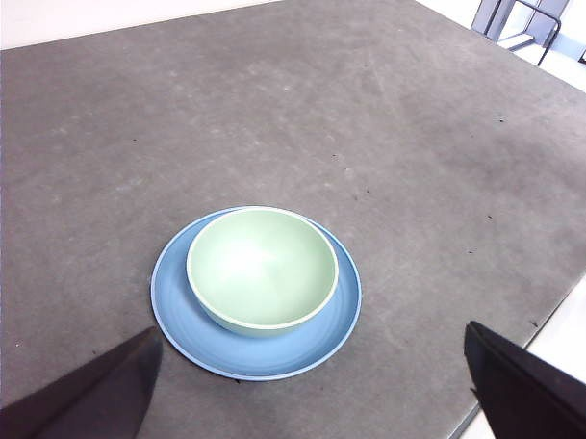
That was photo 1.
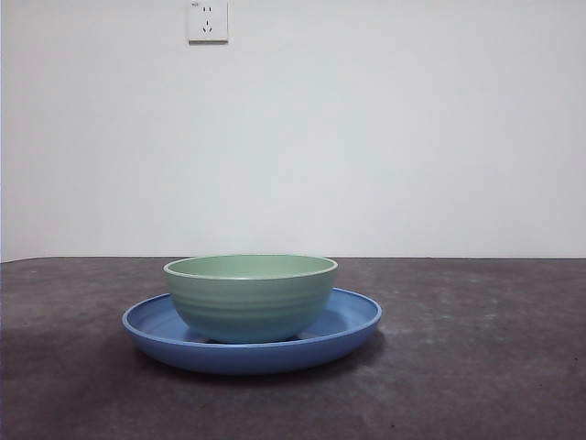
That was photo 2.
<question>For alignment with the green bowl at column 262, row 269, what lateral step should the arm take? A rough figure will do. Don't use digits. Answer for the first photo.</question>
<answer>Six centimetres left.</answer>
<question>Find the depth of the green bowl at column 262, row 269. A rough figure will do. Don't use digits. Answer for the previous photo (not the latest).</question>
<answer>Forty-six centimetres.</answer>
